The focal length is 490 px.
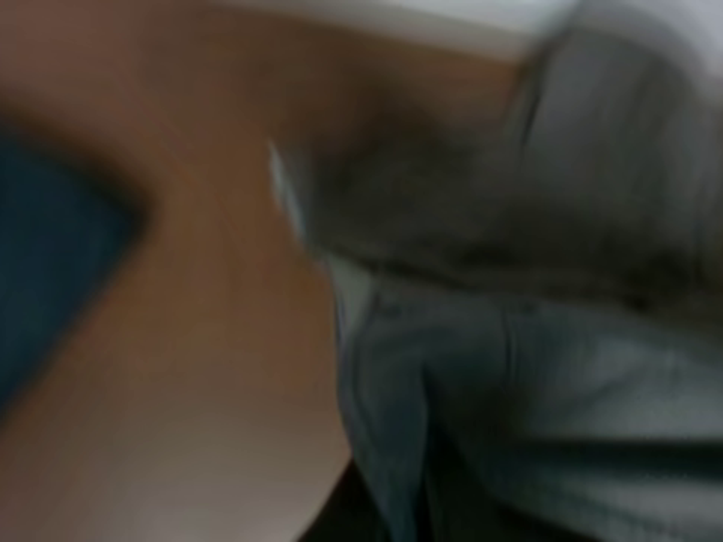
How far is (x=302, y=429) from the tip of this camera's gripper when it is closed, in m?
0.309

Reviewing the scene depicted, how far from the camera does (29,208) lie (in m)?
0.317

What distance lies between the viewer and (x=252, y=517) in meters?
0.368

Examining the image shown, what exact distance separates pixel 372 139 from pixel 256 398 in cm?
24.0

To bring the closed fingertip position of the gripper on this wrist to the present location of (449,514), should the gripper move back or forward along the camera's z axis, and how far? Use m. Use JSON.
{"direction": "back", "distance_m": 0.034}

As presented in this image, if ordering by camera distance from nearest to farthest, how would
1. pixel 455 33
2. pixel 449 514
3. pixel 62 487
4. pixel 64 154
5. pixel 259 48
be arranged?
pixel 449 514 < pixel 62 487 < pixel 64 154 < pixel 259 48 < pixel 455 33

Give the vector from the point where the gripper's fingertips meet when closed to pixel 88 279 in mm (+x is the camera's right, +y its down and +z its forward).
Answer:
(-180, -29, 229)

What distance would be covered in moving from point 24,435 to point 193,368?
11.4cm

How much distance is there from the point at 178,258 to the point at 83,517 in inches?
7.47

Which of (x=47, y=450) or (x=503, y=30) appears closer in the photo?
(x=47, y=450)

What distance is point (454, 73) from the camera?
46.9 cm

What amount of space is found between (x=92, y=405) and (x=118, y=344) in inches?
1.79

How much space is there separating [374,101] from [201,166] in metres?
0.162

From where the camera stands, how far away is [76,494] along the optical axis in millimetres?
352

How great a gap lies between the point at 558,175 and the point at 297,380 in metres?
0.295

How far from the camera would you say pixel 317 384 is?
0.393 meters

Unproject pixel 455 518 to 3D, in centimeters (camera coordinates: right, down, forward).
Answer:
(1.2, 3.1, 6.0)

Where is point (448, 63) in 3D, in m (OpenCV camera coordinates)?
(0.085, -0.202, 0.470)

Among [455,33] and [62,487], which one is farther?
[455,33]

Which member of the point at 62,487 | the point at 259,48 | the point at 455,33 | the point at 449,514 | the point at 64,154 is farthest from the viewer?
the point at 455,33

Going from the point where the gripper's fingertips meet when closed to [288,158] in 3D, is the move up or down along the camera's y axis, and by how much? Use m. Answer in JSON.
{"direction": "up", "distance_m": 0.129}

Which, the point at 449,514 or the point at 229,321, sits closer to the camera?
the point at 449,514

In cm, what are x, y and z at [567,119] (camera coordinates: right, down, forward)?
(20.0, -14.7, 45.8)

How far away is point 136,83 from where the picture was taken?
1.352ft

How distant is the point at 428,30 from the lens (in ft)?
1.548

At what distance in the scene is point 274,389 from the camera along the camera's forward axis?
0.387 m

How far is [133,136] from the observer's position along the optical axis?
15.92 inches
